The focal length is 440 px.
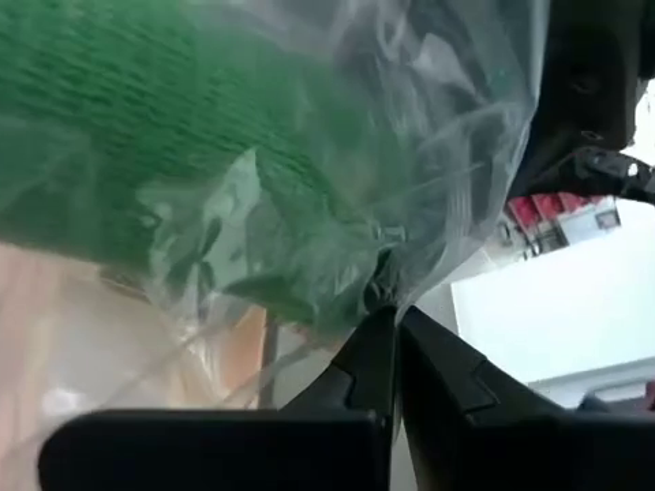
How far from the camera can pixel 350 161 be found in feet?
0.314

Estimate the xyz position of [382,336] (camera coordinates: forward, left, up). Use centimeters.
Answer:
(8.4, -1.1, -1.7)

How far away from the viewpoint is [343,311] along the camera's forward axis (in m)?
0.103

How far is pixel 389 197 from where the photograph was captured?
0.096m

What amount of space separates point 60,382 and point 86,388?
18mm

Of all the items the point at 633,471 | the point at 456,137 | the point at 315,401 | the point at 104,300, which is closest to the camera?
the point at 633,471

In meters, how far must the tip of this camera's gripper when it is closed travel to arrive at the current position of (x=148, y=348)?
0.306

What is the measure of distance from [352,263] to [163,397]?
1.026ft

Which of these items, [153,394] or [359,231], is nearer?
[359,231]

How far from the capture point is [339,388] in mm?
64

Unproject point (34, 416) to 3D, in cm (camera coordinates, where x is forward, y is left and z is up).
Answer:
(28.2, 18.1, -10.6)

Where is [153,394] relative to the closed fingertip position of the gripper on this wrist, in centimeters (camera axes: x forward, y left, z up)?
(24.3, 15.3, -9.7)

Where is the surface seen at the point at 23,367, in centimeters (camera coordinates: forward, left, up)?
(28.7, 19.0, -7.7)

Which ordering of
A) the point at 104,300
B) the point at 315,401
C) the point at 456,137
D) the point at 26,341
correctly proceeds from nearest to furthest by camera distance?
the point at 315,401
the point at 456,137
the point at 26,341
the point at 104,300

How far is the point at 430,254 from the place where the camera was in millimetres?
99

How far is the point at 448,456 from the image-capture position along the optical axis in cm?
6.4

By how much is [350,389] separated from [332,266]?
0.139ft

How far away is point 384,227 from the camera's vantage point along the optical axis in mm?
97

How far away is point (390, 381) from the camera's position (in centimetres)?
6.7

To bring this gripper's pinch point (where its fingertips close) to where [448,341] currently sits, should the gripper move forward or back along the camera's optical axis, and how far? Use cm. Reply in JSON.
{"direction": "back", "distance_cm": 2.8}

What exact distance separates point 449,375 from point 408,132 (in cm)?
5.1

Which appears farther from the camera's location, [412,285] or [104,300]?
[104,300]

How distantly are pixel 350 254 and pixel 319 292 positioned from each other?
0.012 m

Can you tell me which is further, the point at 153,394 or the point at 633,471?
the point at 153,394

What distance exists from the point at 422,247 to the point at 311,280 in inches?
1.07

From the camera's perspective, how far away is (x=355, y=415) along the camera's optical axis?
0.118 feet

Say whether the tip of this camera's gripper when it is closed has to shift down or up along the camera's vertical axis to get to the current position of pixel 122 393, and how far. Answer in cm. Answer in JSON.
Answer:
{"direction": "down", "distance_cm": 8.9}
